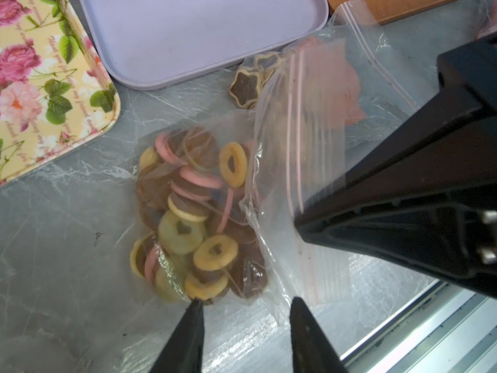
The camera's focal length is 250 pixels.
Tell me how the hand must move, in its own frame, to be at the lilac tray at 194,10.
left 5.2 centimetres / up 10.9 centimetres / forward 21.4 centimetres
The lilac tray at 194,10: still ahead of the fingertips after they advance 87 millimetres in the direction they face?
yes
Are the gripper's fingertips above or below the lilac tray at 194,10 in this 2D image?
below
